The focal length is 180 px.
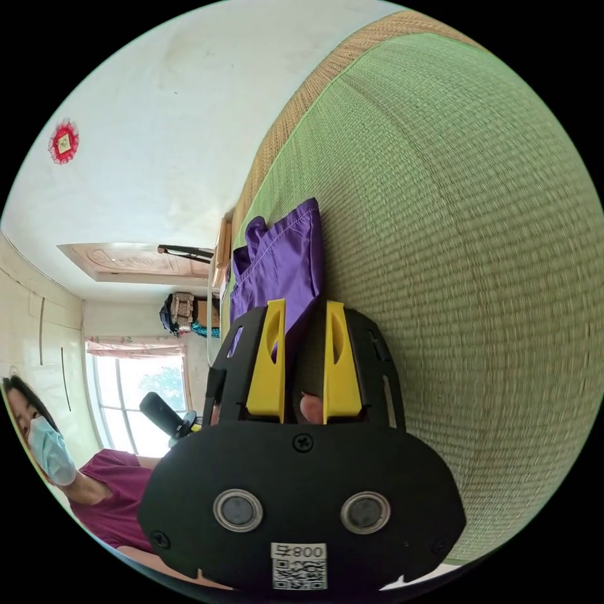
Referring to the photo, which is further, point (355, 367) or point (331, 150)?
point (331, 150)

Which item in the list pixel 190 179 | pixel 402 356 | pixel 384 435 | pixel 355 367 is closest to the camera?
pixel 384 435

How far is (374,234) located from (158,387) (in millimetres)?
3897

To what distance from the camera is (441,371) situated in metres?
0.084

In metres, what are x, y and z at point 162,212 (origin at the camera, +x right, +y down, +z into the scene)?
(-0.841, -0.554, 0.748)

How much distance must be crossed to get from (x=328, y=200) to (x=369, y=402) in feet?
0.675

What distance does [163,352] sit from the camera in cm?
236.6

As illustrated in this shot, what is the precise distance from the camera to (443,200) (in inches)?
3.21

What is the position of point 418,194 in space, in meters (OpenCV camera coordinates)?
(0.081, -0.080, 0.096)

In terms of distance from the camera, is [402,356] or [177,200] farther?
[177,200]

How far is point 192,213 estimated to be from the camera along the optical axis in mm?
832

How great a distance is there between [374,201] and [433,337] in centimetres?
11.9

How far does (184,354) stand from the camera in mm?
2570

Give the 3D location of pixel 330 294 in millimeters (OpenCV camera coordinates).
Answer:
(25, -13, 180)

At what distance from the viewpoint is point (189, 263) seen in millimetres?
1564

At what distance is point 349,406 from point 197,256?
161.0cm

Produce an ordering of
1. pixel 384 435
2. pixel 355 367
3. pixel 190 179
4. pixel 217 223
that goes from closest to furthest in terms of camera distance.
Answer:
pixel 384 435, pixel 355 367, pixel 190 179, pixel 217 223

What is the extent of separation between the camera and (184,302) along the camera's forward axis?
2068 mm

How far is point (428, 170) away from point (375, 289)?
0.332 ft

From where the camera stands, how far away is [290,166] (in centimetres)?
28.6

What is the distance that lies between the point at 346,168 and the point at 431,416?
0.777ft

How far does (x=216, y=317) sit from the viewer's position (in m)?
2.442

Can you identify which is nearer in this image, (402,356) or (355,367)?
(355,367)
